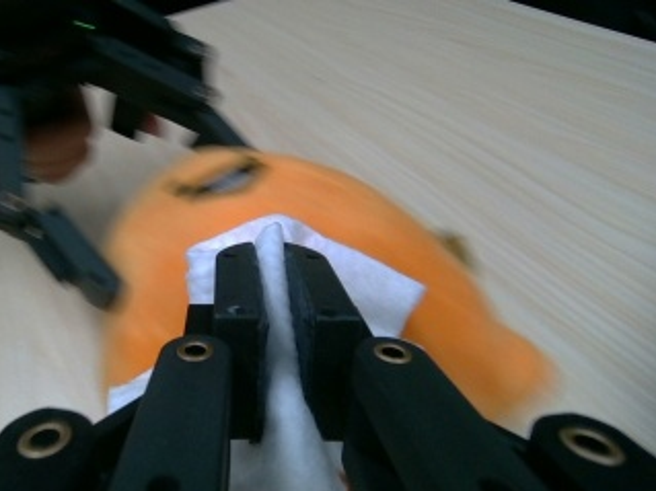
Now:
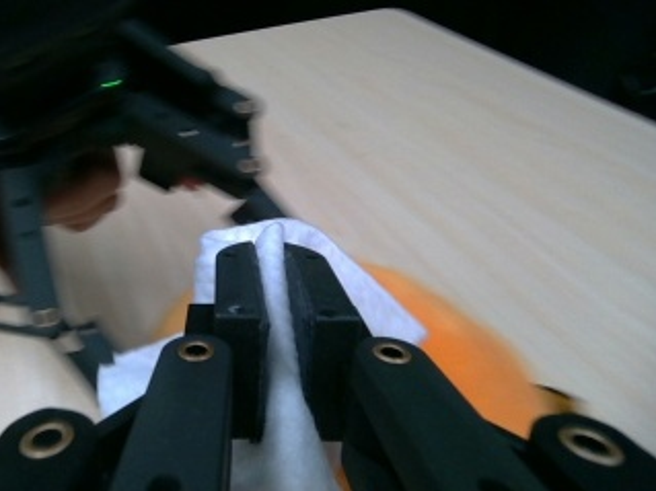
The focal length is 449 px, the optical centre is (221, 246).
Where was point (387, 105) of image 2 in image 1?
[365, 57]
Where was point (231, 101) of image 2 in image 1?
moved
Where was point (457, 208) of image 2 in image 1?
[437, 148]
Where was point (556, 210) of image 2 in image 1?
[543, 140]
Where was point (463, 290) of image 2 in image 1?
[443, 227]
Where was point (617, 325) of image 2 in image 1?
[609, 246]
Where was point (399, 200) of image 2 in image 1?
[377, 146]
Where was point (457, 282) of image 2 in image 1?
[436, 220]
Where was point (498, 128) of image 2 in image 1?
[482, 66]
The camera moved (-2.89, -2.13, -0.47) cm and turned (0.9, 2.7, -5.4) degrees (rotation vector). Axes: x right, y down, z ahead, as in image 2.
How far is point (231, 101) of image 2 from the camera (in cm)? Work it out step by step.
Match in image 1: it moved, so can't triangulate
Depth ≈ 15.2 cm
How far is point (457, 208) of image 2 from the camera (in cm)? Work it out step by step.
Match in image 1: (437, 148)
Lens distortion: small
Corrected for the turn = (437, 148) rotated by (-0.9, -2.7, 5.4) degrees = (419, 177)
Parallax in x = 419 − 457 = -38 px
Pixels from centre = 419 − 221 = 198 px
Depth = (focal length × move right − pixels from centre × move ahead) ÷ parallax = (449 × (-2.89) − 198 × (-0.47)) ÷ (-38) = (-1297.61 − (-93.06)) ÷ (-38) = -1204.55 ÷ (-38) = 31.7 cm
